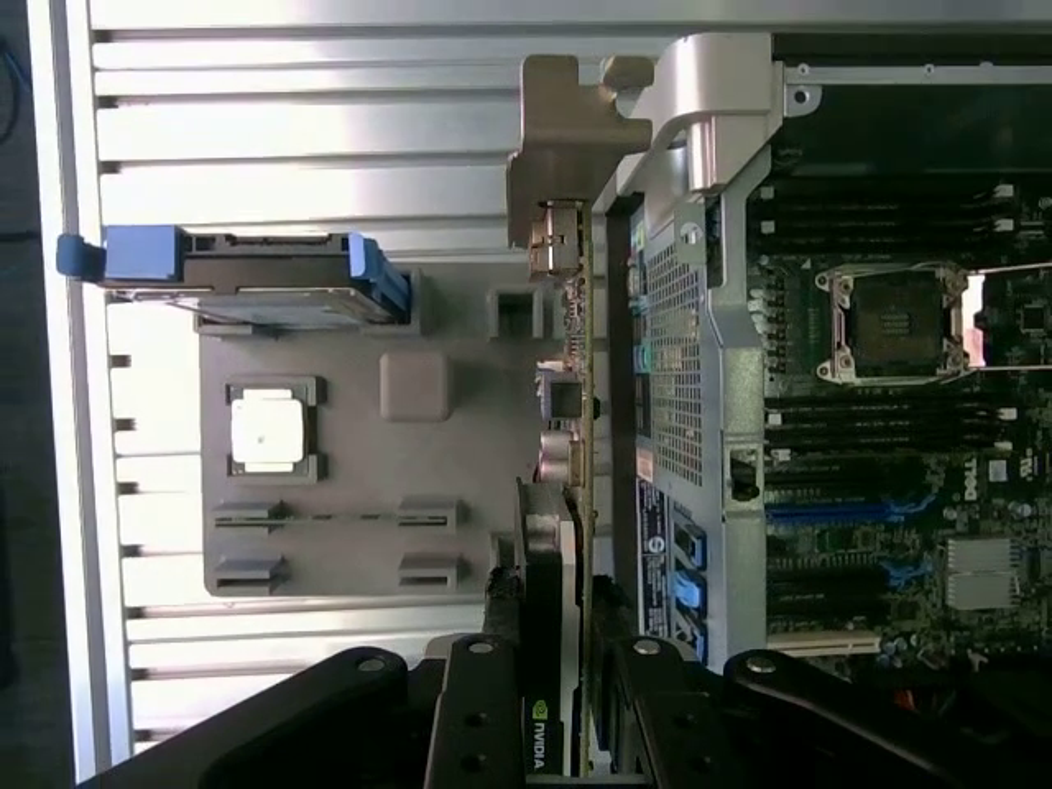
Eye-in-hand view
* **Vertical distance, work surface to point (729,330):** 15.0 centimeters
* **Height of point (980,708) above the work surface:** 3.8 centimeters
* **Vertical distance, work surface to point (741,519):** 15.6 centimeters
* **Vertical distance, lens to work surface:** 40.4 centimeters
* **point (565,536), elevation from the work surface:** 26.7 centimeters
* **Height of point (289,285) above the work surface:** 15.0 centimeters
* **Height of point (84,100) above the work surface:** 0.0 centimeters
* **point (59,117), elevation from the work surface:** 0.0 centimeters
